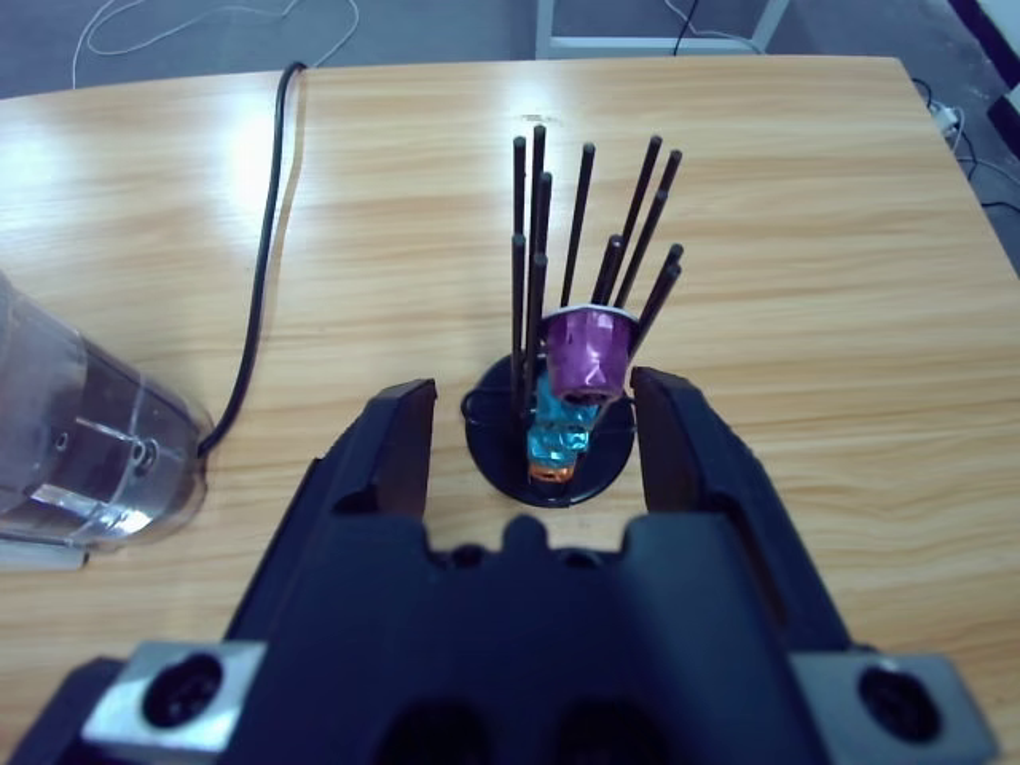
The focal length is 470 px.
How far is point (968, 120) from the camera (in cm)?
154.4
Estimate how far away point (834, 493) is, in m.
0.304
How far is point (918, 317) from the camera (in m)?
0.353
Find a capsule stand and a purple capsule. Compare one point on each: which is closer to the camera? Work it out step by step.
Capsule stand: at (498, 431), depth ≈ 30.1 cm
Purple capsule: at (585, 349), depth ≈ 14.9 cm
Depths: 14.9 < 30.1
Closer to the camera: purple capsule
